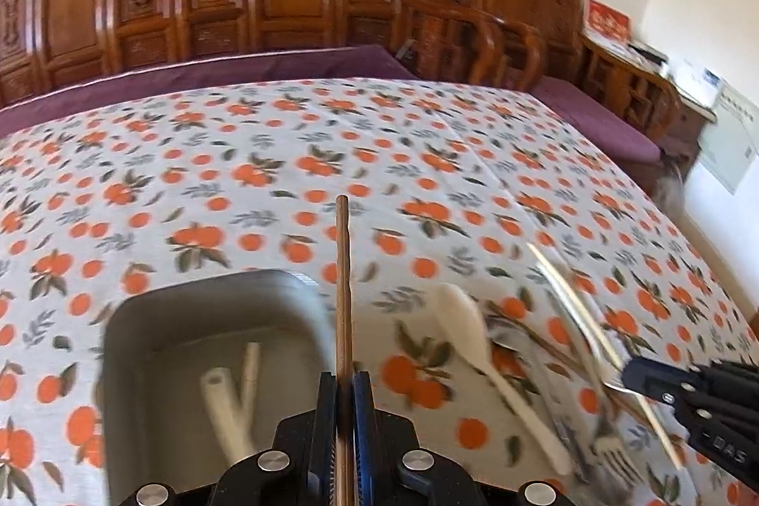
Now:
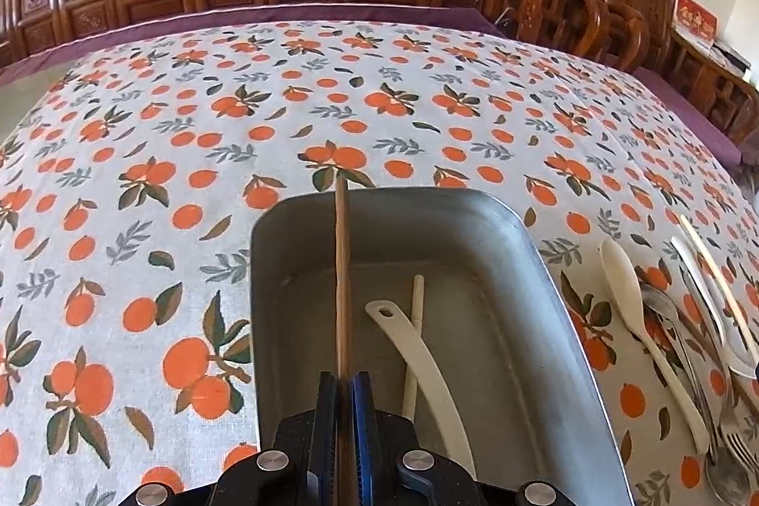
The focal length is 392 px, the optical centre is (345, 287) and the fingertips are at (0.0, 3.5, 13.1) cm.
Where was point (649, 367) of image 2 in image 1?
[495, 399]
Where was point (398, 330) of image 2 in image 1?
[218, 396]
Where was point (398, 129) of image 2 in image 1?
[257, 201]
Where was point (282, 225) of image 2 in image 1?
[128, 319]
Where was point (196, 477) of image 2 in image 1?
out of view
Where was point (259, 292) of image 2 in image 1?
[113, 372]
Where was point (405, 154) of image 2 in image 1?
[259, 226]
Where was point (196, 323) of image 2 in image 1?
[88, 394]
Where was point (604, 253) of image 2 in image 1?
[440, 298]
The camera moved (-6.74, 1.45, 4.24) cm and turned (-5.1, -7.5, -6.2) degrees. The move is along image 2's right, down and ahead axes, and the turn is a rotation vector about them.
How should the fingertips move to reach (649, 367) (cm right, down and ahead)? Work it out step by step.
In image 1: (495, 399)
Lens distortion: too large to triangulate
Depth by eye ≈ 18.4 cm
Right of the camera ≈ 18.8 cm
Down from the camera ≈ 5.0 cm
From the fingertips = (right, down, depth) - fingertips = (18.8, 5.0, 18.4) - (0.0, 3.5, 13.1) = (18.8, 1.5, 5.3) cm
Would the fingertips close on that exact spot? no
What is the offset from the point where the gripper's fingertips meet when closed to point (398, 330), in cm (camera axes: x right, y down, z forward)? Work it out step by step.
In image 1: (218, 396)
Lens distortion: small
Without the rotation = (218, 396) rotated by (5.1, 7.5, 6.2) degrees = (266, 345)
Shift in x = 266 - 398 = -132 px
Pixels from centre = 266 - 345 = -79 px
Depth = (focal length · move right - pixels from centre · move ahead) / shift = (392 · (-6.74) - (-79) · 4.24) / (-132) = (-2642.08 - (-334.96)) / (-132) = -2307.12 / (-132) = 17.5 cm
Right of the camera = (x - centre x) · depth / focal length = (398 - 345) · 17.5 / 392 = 2.4 cm
Down from the camera = (y - centre y) · depth / focal length = (330 - 287) · 17.5 / 392 = 1.9 cm
From the fingertips = (right, down, depth) - fingertips = (2.4, 1.9, 17.5) - (0.0, 3.5, 13.1) = (2.4, -1.6, 4.4) cm
Would the fingertips close on that exact spot? no
